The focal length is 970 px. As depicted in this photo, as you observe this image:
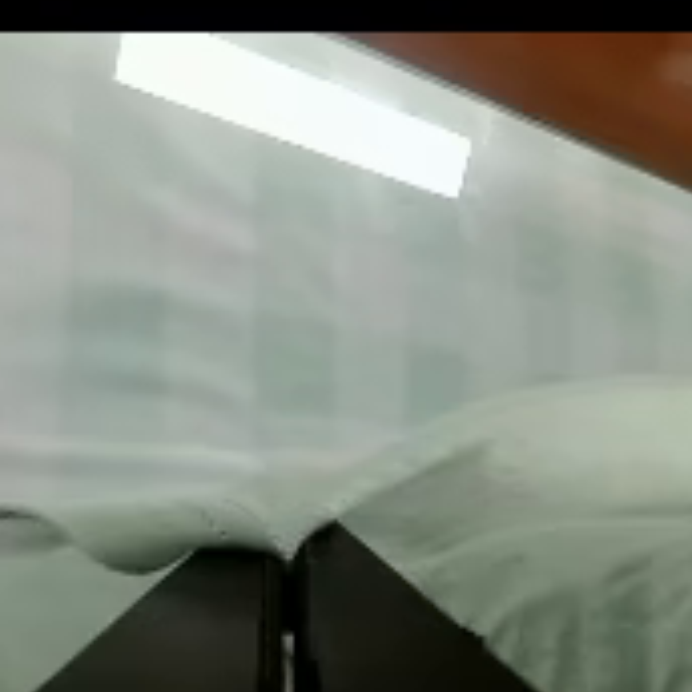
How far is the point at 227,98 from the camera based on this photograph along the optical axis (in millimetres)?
392

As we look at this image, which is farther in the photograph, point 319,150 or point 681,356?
point 681,356

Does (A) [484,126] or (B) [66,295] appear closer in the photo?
(B) [66,295]

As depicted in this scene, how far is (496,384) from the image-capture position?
45.5 cm

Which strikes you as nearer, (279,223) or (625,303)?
(279,223)

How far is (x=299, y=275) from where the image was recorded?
395 mm

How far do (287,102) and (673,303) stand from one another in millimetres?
273

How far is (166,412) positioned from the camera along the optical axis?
34.0 centimetres

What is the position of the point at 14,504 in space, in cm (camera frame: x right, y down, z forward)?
(-10.2, 4.9, 29.2)

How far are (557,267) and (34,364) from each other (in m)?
0.288

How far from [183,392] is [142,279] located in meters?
0.043

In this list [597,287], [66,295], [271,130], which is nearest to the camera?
[66,295]

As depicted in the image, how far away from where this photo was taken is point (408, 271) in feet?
1.426

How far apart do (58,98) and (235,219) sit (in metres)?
0.079

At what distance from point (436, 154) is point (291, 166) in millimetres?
90

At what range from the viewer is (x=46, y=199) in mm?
331

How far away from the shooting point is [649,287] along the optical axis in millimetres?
553

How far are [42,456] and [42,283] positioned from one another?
0.193ft

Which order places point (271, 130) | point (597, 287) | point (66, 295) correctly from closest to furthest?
point (66, 295), point (271, 130), point (597, 287)

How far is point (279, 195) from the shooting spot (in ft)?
1.304

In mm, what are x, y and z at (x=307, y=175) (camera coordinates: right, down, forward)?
(-16, -72, 410)

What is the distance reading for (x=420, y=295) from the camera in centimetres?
43.6

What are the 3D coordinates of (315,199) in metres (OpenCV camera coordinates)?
(-0.013, -0.062, 0.409)
